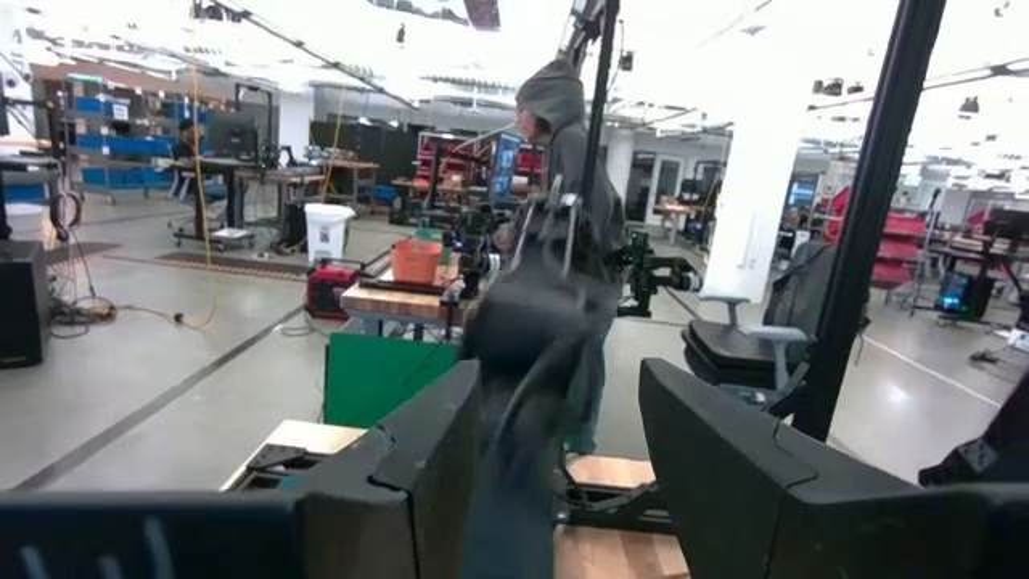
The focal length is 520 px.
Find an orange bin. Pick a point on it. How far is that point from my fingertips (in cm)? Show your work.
Where the fingertips would meet: at (566, 384), depth ≈ 11.0 cm
Orange bin: at (415, 254), depth ≈ 198.3 cm
Forward = object depth - fingertip depth = 198.3 - 11.0 = 187.3 cm
Right of the fingertips ≈ -39.9 cm
Down from the fingertips ≈ -16.6 cm
Straight-line distance = sqrt(forward^2 + right^2 + down^2) = sqrt(187.3^2 + (-39.9)^2 + (-16.6)^2) = 192.2 cm
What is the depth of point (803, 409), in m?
0.666
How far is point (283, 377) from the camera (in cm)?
304.8
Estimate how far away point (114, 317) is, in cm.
363.0
